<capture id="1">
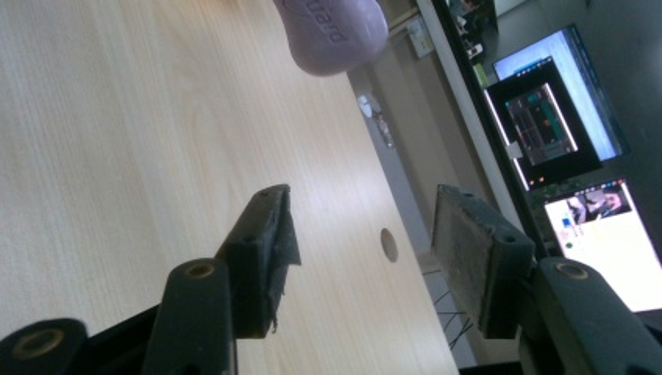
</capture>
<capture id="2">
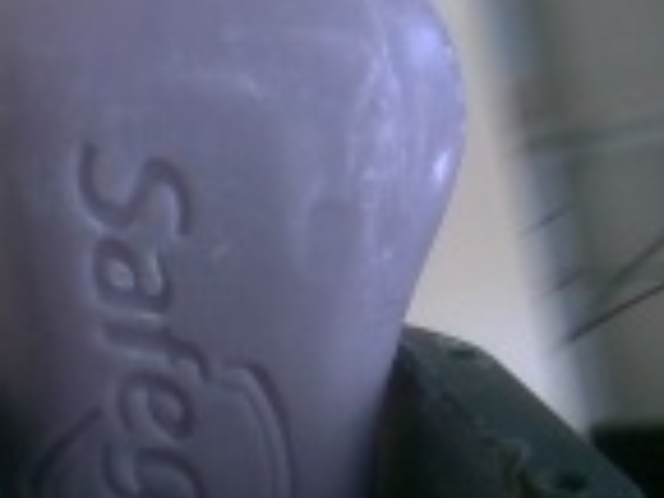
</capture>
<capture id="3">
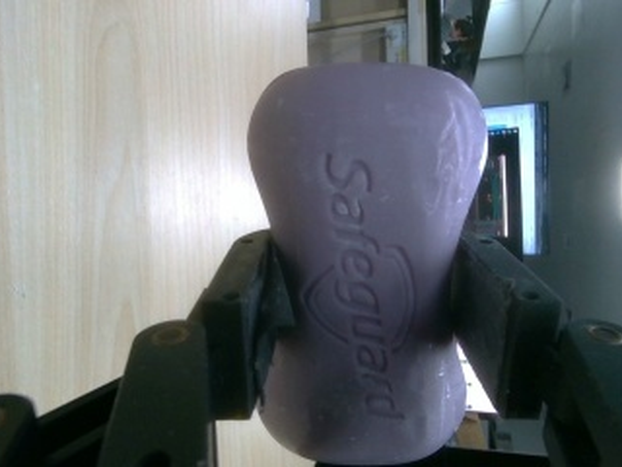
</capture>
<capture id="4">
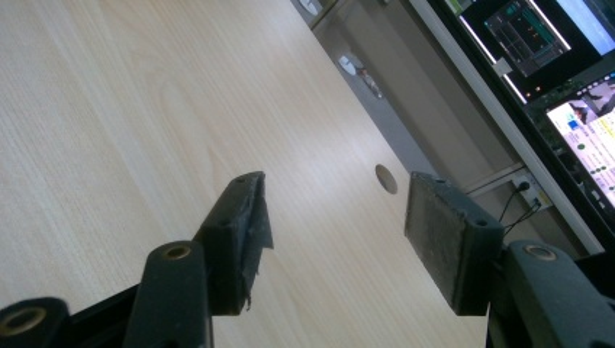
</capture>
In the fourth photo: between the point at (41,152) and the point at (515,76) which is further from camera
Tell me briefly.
I'd go with the point at (515,76).
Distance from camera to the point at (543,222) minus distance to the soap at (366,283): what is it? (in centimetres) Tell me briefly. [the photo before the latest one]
The point at (543,222) is farther by 404.7 cm.
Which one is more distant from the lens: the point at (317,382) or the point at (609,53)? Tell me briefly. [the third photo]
The farther one is the point at (609,53).
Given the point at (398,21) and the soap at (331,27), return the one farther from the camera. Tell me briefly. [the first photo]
The point at (398,21), I'd say.
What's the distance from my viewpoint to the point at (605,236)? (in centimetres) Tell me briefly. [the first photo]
The depth is 120.4 cm.
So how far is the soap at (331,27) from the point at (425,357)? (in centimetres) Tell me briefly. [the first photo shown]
45.5 cm or so.
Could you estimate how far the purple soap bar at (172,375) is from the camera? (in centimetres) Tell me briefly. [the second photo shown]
Looks like 7.7 cm.
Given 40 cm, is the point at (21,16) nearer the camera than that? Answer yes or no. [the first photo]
Yes
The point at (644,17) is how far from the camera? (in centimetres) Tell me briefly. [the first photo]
The depth is 310.7 cm.
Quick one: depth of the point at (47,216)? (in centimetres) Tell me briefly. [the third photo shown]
The depth is 19.5 cm.
